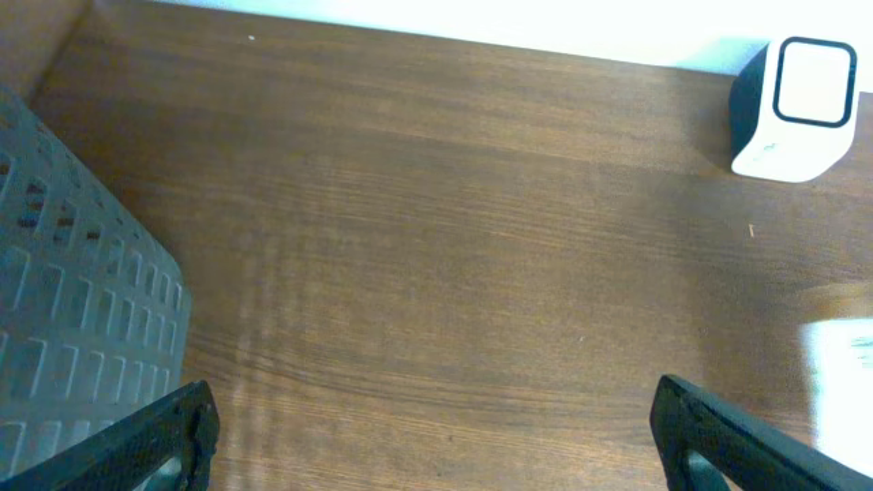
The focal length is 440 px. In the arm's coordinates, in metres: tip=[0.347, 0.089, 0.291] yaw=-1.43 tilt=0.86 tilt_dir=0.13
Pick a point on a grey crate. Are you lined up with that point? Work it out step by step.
Grey crate: at (96, 299)
Where the gripper would land if it went straight down: (429, 426)
Offset right in the image ≈ -0.204 m
Offset up in the image ≈ 0.065 m
Image right, in the arm's axes = (cos(yaw), sin(yaw)) = (cos(-1.43), sin(-1.43)) = (0.140, -0.990)
Image up, in the arm's axes = (-sin(yaw), cos(yaw)) = (0.990, 0.140)
Move = offset right × image right + offset up × image up = -0.204 × (0.140, -0.990) + 0.065 × (0.990, 0.140) = (0.036, 0.211) m
New position = tip + move = (0.347, 0.089) + (0.036, 0.211) = (0.383, 0.300) m
Distance to move = √(0.036² + 0.211²) = 0.214 m
Lined up (within 0.02 m)? 0.214 ≥ 0.02, so no
